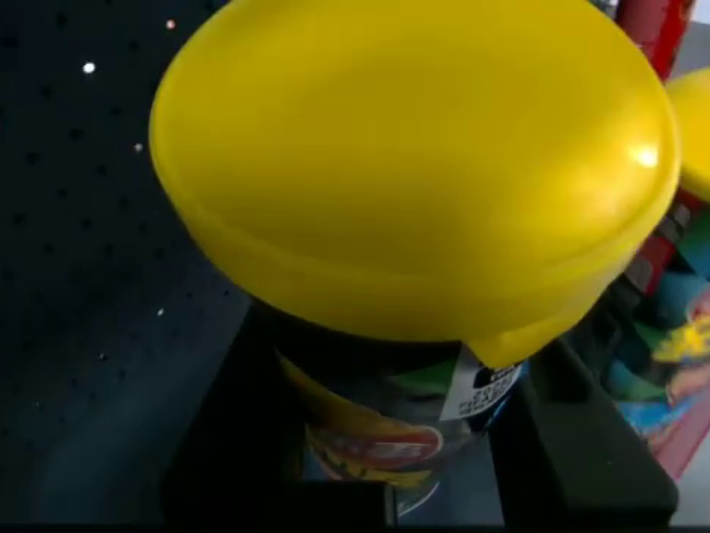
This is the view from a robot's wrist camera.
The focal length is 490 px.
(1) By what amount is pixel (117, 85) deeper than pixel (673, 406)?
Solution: 3.5 cm.
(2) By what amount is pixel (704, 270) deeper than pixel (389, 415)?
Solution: 9.1 cm.
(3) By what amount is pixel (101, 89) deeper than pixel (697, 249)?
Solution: 9.4 cm.
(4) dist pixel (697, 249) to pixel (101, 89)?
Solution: 27.9 cm.
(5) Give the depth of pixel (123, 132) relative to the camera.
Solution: 27.1 cm.
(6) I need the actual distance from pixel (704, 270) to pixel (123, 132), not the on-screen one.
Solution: 28.4 cm.
